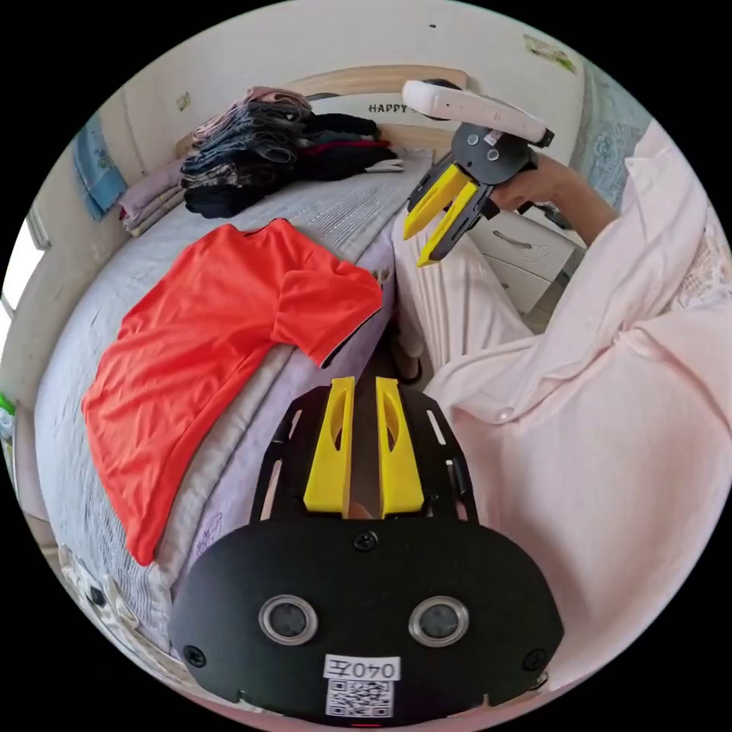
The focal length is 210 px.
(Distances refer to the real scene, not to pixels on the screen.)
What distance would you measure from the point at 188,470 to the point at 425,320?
462 mm

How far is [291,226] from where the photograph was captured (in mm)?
390

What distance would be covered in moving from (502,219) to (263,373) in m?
0.944

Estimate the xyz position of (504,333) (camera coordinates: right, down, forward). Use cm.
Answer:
(21.4, -6.2, 30.4)

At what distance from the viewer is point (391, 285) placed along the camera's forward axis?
44.6cm

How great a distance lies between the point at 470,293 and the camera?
12.50 inches

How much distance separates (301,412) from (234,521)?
0.249 m

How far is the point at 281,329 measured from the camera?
29.8cm

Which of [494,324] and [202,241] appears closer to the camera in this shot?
[494,324]

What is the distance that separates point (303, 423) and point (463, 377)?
0.930ft

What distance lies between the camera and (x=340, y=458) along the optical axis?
75 mm

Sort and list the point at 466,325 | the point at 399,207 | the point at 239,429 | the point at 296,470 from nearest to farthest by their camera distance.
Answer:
the point at 296,470 < the point at 239,429 < the point at 466,325 < the point at 399,207

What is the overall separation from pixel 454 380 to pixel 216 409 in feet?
1.167

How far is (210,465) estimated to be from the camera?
0.224 metres

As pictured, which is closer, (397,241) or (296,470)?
(296,470)

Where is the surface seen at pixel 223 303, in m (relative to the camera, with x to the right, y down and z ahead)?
(-0.276, -0.129, 0.334)

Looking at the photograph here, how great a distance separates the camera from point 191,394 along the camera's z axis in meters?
0.252

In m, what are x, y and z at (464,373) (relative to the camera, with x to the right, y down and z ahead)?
(0.146, 0.001, 0.316)

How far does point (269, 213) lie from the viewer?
525 mm

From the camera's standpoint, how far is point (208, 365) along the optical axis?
0.274 meters

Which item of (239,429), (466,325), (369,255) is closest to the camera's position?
(239,429)

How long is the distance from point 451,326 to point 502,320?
8.7 centimetres
